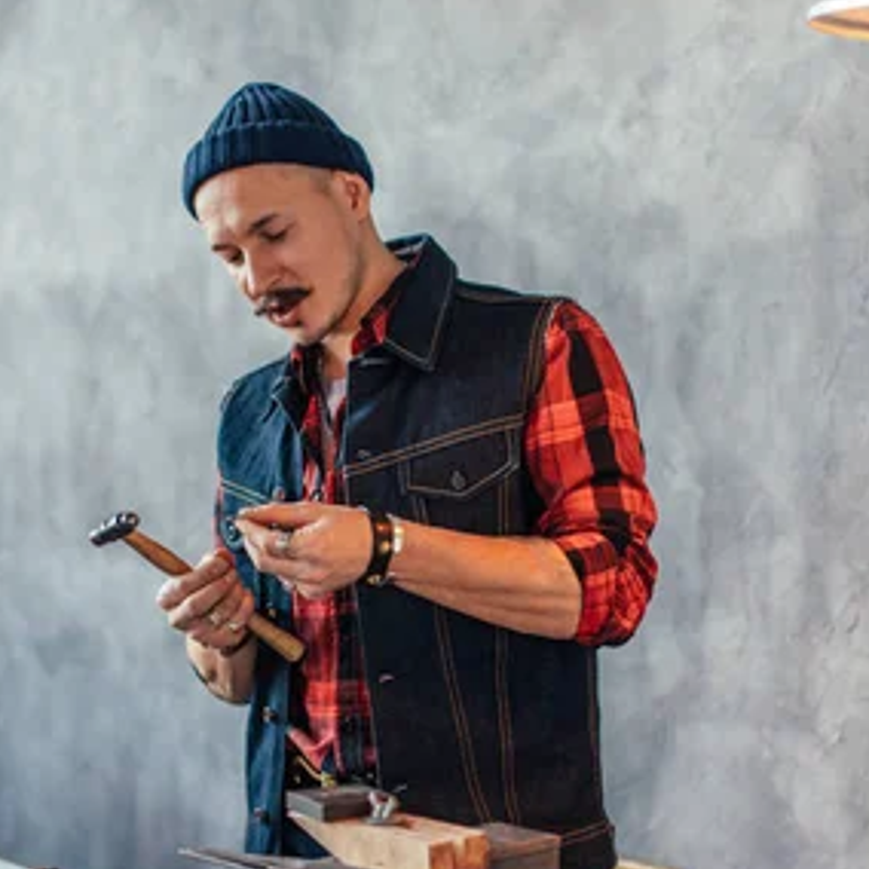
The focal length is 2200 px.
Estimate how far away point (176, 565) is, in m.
2.648
